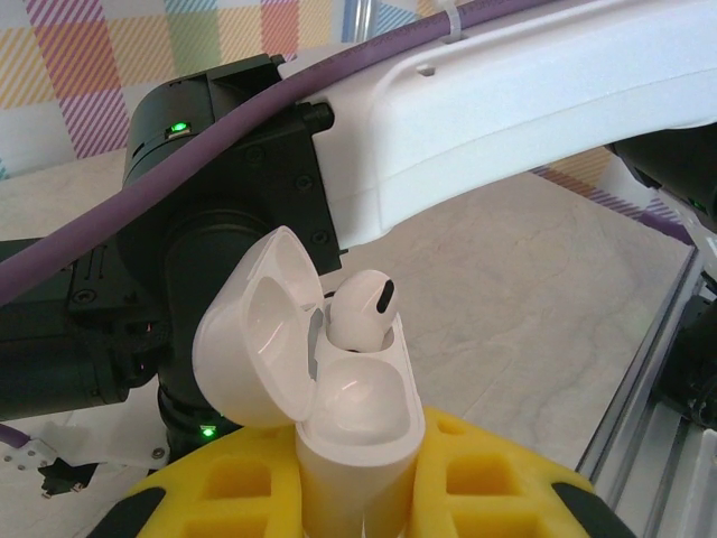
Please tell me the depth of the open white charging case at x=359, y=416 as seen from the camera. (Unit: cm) 7.4cm
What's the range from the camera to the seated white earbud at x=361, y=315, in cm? 9.4cm
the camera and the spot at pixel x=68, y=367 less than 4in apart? Nope
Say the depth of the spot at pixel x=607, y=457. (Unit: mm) 374mm
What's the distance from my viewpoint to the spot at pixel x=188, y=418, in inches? 8.0in
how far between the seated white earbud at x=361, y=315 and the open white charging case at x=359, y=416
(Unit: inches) 1.0in
